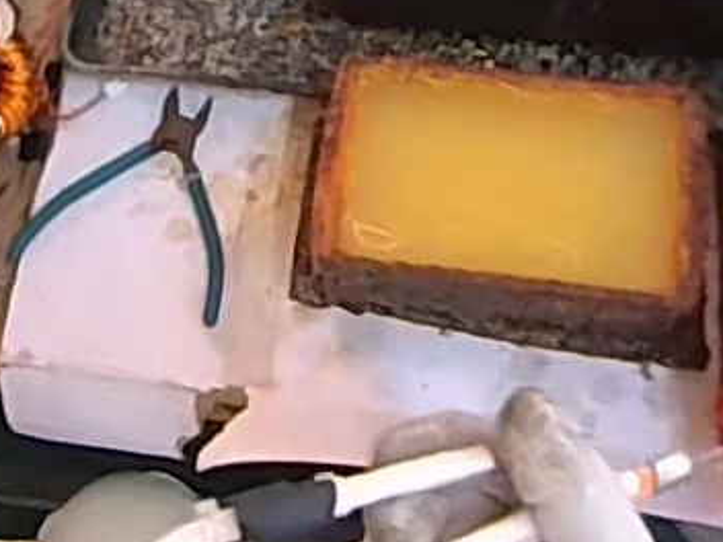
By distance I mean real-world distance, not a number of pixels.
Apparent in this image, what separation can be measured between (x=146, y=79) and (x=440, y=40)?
7.26 inches

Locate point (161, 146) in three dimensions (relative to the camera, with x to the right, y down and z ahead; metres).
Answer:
(-0.121, -0.075, 0.711)

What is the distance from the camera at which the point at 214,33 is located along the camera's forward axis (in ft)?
2.444

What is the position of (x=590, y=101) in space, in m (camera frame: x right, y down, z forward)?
(0.125, -0.093, 0.653)

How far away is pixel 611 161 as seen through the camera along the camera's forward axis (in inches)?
25.14

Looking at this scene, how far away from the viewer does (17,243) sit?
686 millimetres

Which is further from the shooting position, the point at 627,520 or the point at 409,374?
the point at 409,374

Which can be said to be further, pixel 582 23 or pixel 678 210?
pixel 582 23

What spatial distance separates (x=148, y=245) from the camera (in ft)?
2.239

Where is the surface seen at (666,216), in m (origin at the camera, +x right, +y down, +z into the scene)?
(0.159, -0.028, 0.622)

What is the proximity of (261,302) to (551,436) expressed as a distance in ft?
1.093

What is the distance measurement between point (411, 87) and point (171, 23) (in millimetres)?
178

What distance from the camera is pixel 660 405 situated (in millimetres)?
644

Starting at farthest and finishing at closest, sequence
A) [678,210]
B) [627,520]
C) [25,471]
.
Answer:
[25,471] > [678,210] > [627,520]

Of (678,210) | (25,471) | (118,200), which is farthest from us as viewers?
(25,471)

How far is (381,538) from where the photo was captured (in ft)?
1.178

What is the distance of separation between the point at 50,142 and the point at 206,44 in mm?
116

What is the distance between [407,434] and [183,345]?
0.310 meters

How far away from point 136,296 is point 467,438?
32.8cm

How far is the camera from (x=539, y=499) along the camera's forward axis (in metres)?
0.364

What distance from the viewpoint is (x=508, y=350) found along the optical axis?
665 millimetres

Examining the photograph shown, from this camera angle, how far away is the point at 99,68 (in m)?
0.725
